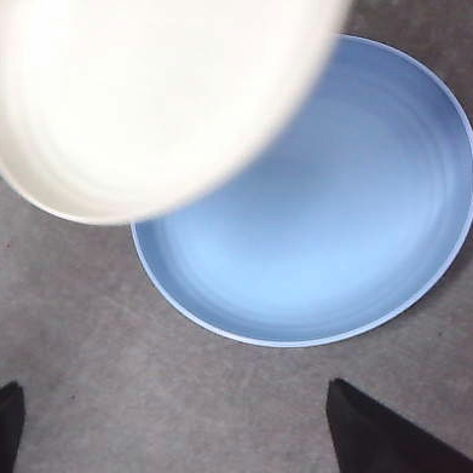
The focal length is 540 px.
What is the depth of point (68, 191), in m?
0.28
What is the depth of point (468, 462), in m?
0.09
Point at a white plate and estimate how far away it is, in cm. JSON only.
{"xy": [126, 93], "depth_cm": 27.4}
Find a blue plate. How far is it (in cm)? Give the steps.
Pixel: (347, 220)
Edge pixels: (204, 326), (455, 100)
Apparent size = √((455 − 204)² + (326 − 100)²) = 338 px
Actual size ≈ 18.8 cm
Depth = focal length × actual size / apparent size = 540 × 18.8 / 338 = 30.0 cm
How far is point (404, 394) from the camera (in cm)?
28.9
